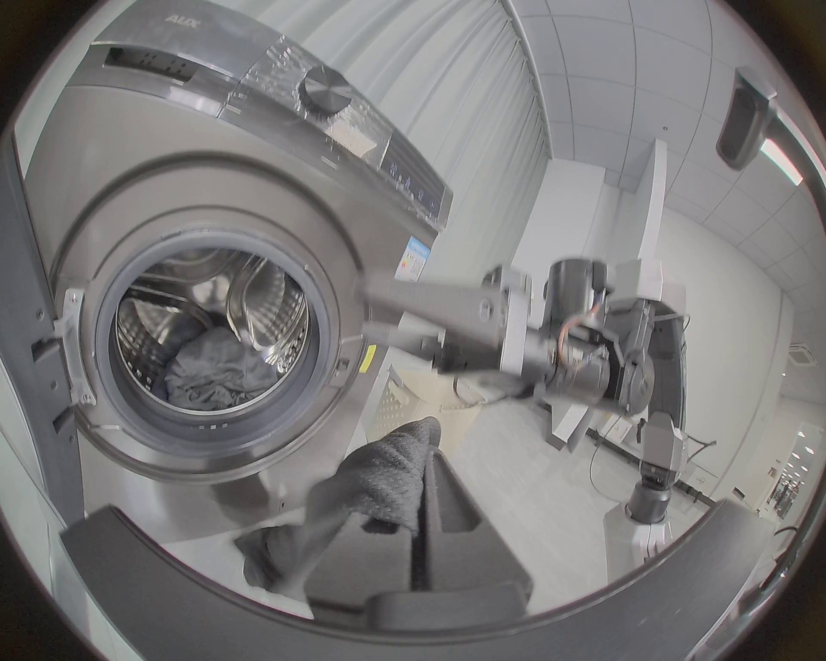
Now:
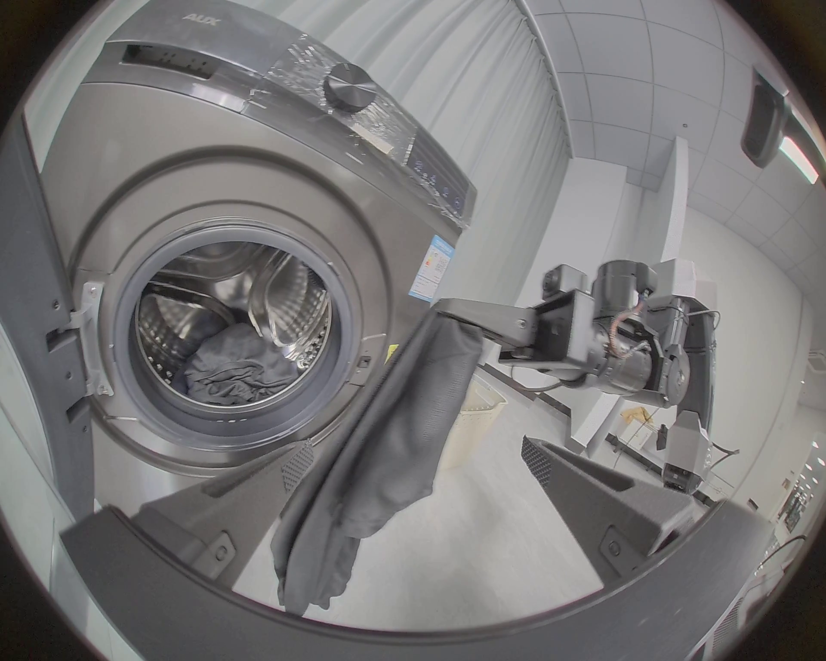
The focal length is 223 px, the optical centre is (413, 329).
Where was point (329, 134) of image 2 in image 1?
[304, 138]
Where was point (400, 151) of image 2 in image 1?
[375, 154]
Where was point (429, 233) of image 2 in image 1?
[405, 235]
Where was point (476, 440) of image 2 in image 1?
[457, 437]
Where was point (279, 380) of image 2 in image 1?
[259, 384]
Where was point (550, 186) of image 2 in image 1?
[529, 187]
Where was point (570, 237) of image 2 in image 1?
[548, 237]
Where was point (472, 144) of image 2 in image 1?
[451, 146]
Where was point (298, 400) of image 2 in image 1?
[278, 404]
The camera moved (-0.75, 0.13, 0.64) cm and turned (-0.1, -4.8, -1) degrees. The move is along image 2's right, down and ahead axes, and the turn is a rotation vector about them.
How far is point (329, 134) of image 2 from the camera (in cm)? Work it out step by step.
Match in image 1: (304, 138)
Lens distortion: too large to triangulate
Depth ≈ 18.0 cm
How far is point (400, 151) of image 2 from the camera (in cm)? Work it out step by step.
Match in image 1: (375, 154)
Lens distortion: too large to triangulate
Depth ≈ 23.7 cm
